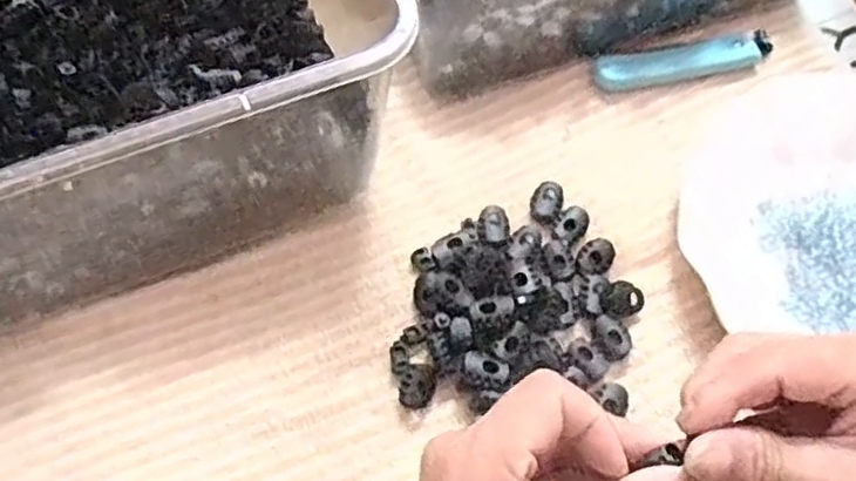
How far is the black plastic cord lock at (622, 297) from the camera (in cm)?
37.9
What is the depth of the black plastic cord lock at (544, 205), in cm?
40.6
